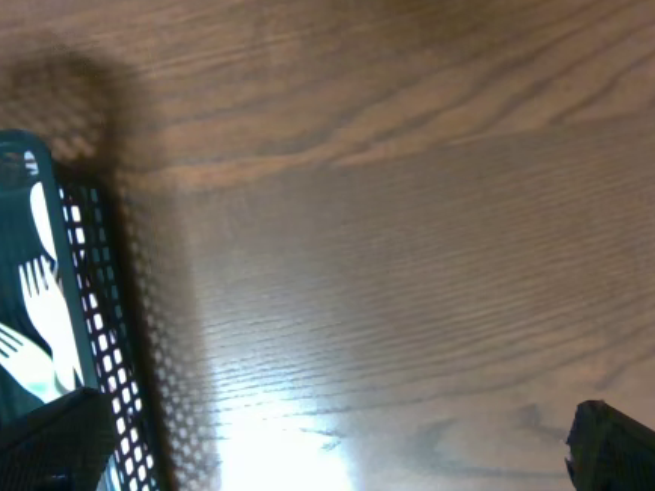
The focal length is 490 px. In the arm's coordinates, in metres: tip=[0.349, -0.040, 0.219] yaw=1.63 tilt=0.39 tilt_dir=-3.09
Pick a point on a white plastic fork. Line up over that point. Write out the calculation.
White plastic fork: pixel (14, 351)
Going straight down, the gripper lands at: (337, 293)
Offset right in the image ≈ -0.209 m
Offset up in the image ≈ -0.038 m
Image right, in the arm's axes = (cos(yaw), sin(yaw)) = (cos(1.63), sin(1.63)) = (-0.059, 0.998)
Image up, in the arm's axes = (-sin(yaw), cos(yaw)) = (-0.998, -0.059)
Move = offset right · image right + offset up · image up = -0.209 · (-0.059, 0.998) + (-0.038) · (-0.998, -0.059) = (0.050, -0.206) m
Goal = tip + move = (0.349, -0.040) + (0.050, -0.206) = (0.399, -0.246) m
Distance to move = √(0.050² + (-0.206)²) = 0.212 m
Lined up before moving (within 0.02 m)? 0.212 ≥ 0.02, so no
